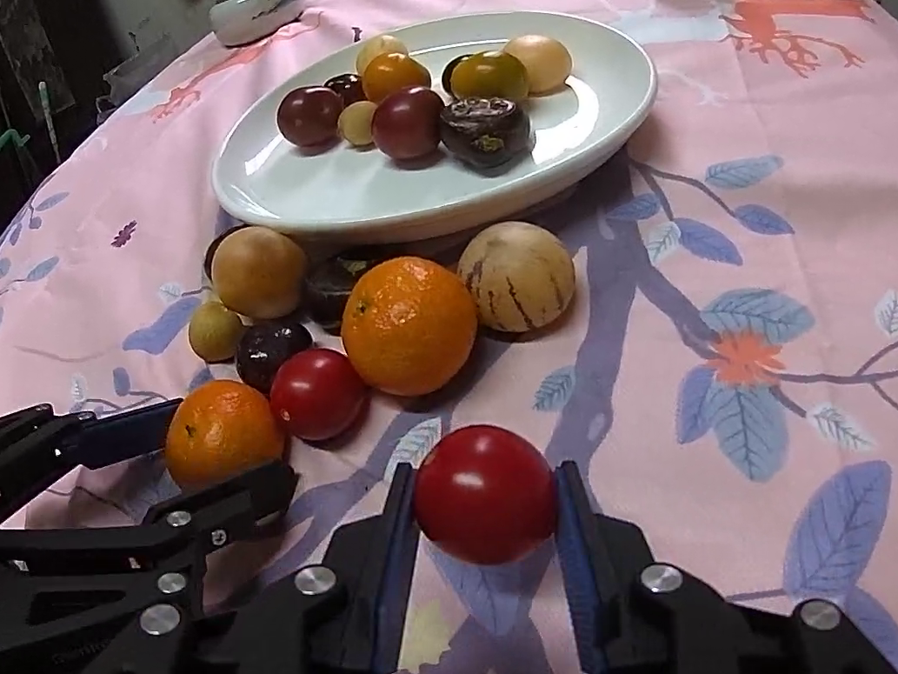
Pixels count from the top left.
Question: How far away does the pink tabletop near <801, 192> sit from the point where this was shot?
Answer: Maybe 0.210 m.

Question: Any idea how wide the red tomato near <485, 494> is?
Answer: I'd estimate 0.031 m.

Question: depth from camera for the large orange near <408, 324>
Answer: 0.164 m.

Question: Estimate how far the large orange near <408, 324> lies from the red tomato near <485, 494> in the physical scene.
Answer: Straight line: 0.074 m.

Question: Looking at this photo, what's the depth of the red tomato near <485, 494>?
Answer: Roughly 0.105 m.

